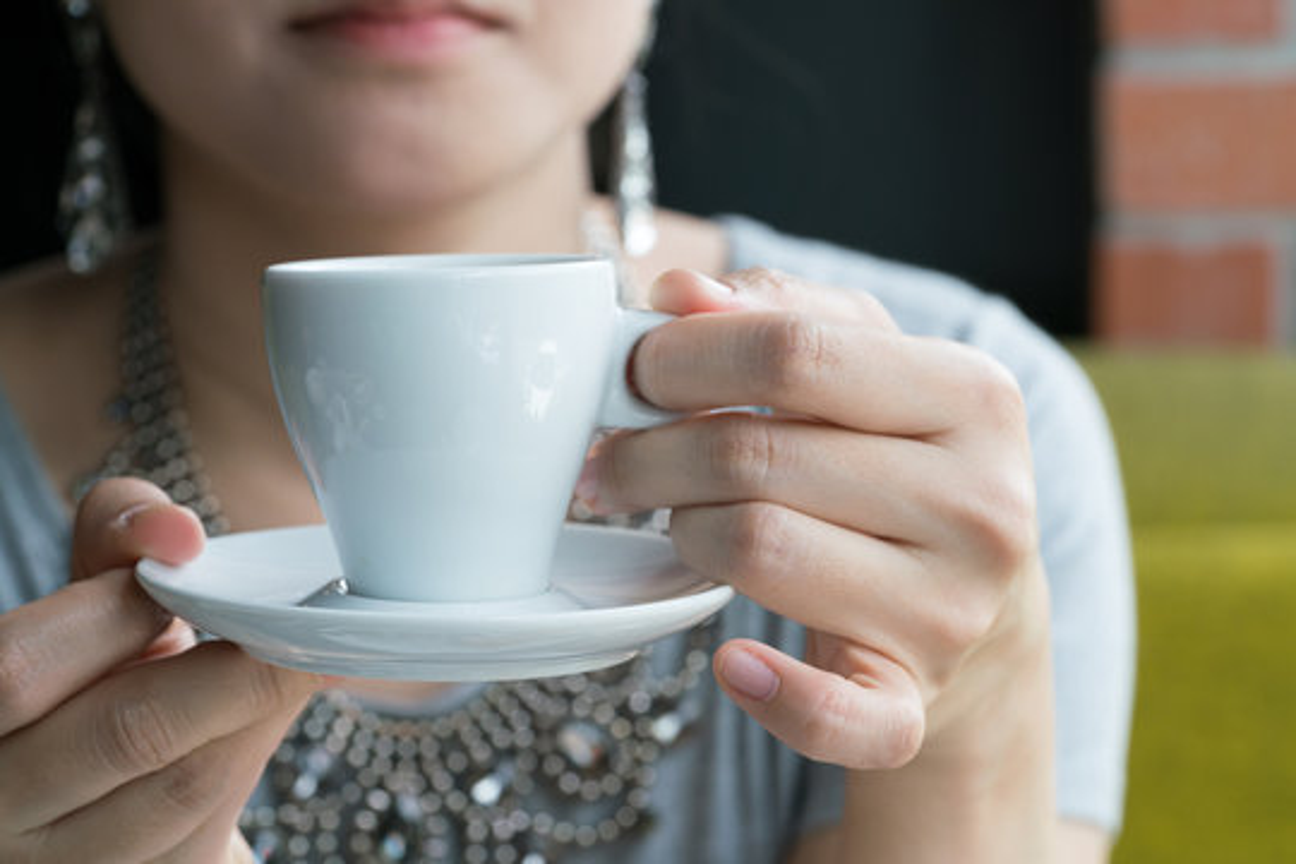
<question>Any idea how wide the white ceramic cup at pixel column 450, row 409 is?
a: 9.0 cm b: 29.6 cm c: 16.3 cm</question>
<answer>a</answer>
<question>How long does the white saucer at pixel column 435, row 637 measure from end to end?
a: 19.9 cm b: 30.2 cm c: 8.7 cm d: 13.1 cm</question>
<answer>d</answer>
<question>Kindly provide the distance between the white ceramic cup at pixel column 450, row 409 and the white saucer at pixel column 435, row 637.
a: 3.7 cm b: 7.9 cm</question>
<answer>b</answer>
